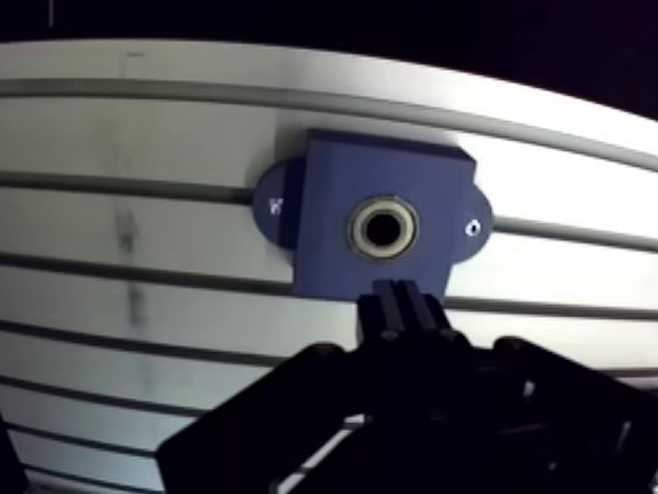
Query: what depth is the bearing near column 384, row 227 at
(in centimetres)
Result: ~22.7 cm
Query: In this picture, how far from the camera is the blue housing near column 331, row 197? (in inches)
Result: ~8.6 in
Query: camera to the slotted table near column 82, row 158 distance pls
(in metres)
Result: ~0.228 m
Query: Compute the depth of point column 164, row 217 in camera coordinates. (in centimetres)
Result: ~24.5 cm
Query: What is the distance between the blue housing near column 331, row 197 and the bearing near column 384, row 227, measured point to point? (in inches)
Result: ~1.1 in
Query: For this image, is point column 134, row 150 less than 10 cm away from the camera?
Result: nope
